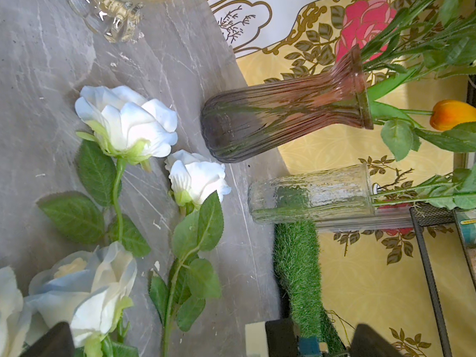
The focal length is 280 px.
<question>Which vertical line of a 3x3 composition grid lies farther from the pale blue-white rose at pixel (133,125): left or right?</question>
<answer>Right.</answer>
<question>Which half of the photo would you search to find the pale blue-white rose at pixel (133,125), right or left?</question>
<answer>Left.</answer>
